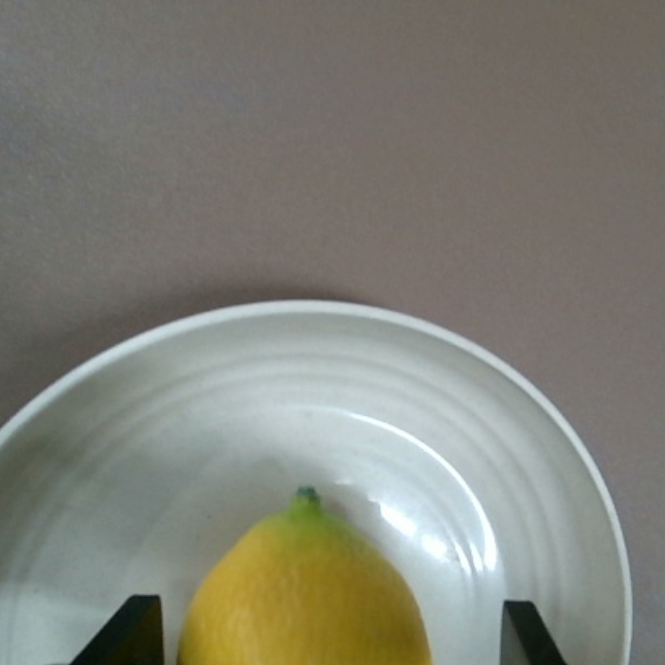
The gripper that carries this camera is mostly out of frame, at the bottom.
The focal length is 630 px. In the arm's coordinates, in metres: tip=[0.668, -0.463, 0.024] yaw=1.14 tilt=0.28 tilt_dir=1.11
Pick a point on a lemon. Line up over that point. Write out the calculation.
Lemon: pixel (304, 660)
Where the gripper would land: (333, 635)
Gap right in the image ~ -0.011 m
Gap up in the image ~ 0.010 m (as if seen from straight overhead; perspective puts the point's pixel below the landing spot)
Image right, in the arm's axes = (cos(yaw), sin(yaw)) = (cos(1.14), sin(1.14)) = (0.418, 0.909)
Image up, in the arm's axes = (-sin(yaw), cos(yaw)) = (-0.909, 0.418)
Move = gap right * image right + gap up * image up = -0.011 * (0.418, 0.909) + 0.010 * (-0.909, 0.418) = (-0.014, -0.006) m
Target = tip + move = (0.668, -0.463) + (-0.014, -0.006) = (0.654, -0.469) m
Length of the move = sqrt((-0.014)**2 + (-0.006)**2) = 0.015 m
Lined up to begin with (within 0.02 m)? 0.015 < 0.02, so yes
